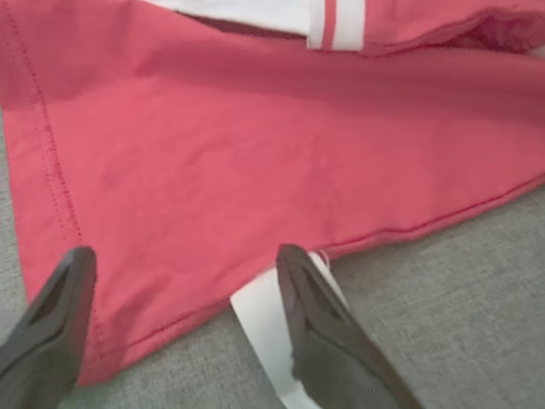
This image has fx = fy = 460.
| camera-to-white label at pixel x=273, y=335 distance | 0.114m. |
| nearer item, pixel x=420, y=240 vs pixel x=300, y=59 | Pixel x=420, y=240. |
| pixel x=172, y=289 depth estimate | 0.127m. |
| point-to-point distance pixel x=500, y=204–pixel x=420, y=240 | 0.027m. |
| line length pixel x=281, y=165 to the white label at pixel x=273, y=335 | 0.060m. |
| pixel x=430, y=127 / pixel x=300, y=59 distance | 0.049m. |
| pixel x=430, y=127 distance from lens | 0.165m. |
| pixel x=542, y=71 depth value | 0.159m. |
